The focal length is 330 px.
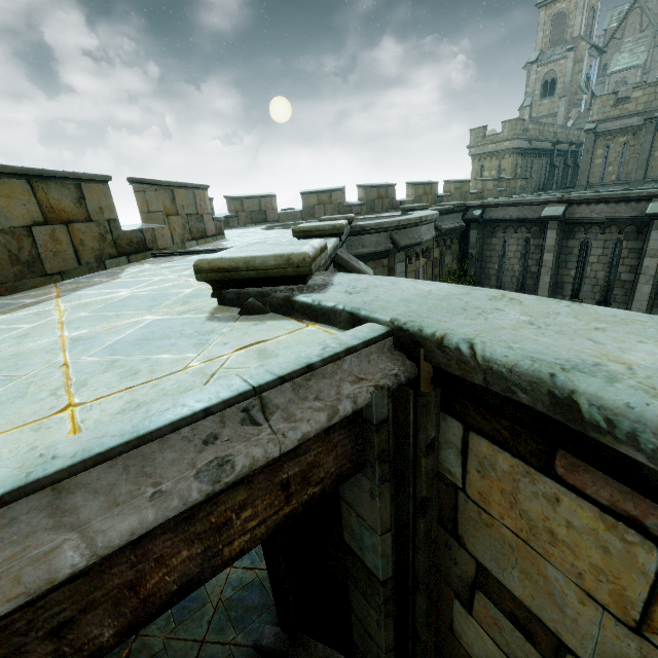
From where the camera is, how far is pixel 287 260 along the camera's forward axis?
7.91 feet

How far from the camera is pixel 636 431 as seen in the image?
0.88 meters

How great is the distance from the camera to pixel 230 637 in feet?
14.1

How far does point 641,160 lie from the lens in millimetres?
21953

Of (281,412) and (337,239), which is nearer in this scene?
(281,412)

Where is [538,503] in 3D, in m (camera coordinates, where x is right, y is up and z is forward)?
(0.86, -0.72, 1.35)

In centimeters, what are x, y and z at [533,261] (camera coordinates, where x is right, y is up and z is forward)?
(923, 304, 1488)

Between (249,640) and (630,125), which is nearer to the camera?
(249,640)

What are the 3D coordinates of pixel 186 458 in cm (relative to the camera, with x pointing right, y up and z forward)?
(-47, -43, 108)

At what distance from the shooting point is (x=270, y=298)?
7.68 ft

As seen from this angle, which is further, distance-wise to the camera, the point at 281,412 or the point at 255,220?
the point at 255,220

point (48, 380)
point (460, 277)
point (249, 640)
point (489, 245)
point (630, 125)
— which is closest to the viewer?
point (48, 380)

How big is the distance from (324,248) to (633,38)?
88800mm

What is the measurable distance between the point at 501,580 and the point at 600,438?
3.81 feet

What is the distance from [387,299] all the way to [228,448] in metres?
1.24

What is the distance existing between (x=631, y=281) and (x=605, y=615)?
15.6 m

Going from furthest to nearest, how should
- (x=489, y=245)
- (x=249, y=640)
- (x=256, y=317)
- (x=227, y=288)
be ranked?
(x=489, y=245) > (x=249, y=640) > (x=227, y=288) > (x=256, y=317)

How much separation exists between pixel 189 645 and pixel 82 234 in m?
5.90

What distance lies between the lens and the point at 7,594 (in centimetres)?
78

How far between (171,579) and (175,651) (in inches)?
186

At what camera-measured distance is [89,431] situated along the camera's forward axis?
103cm

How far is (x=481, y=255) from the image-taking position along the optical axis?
54.3 ft

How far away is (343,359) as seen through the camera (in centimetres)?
147
